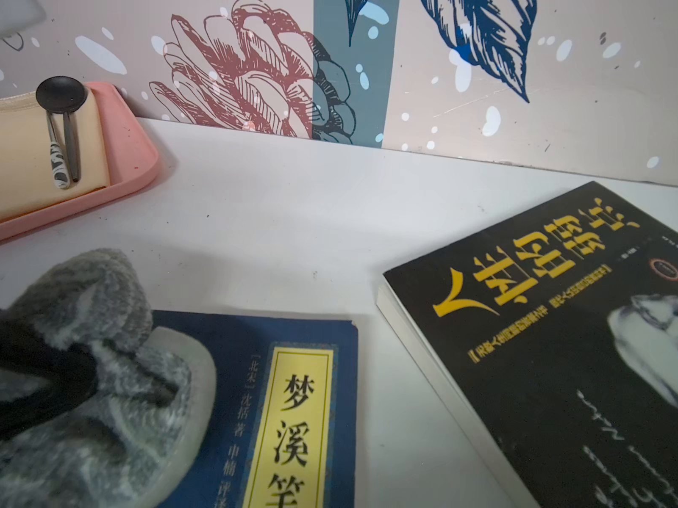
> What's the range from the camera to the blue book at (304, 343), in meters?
Its depth is about 0.12 meters.
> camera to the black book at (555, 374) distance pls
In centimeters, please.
Around 12 centimeters.
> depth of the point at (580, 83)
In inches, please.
Looks like 9 inches.
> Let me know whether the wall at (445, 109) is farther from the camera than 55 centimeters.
No.
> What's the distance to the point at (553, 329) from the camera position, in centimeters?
Close to 13 centimeters.
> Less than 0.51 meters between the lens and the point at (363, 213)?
Yes.
